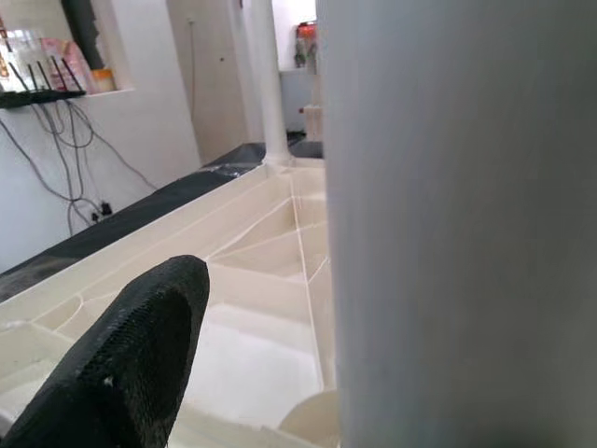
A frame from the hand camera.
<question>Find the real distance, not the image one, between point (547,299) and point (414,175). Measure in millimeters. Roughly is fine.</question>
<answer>Approximately 29 millimeters.</answer>
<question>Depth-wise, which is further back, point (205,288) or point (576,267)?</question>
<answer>Point (205,288).</answer>
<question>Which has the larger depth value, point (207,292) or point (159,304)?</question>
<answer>Point (207,292).</answer>
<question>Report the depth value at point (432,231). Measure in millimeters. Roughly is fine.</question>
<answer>Approximately 64 millimeters.</answer>
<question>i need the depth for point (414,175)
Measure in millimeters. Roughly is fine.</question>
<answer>Approximately 64 millimeters.</answer>
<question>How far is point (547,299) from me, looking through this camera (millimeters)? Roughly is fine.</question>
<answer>Approximately 61 millimeters.</answer>
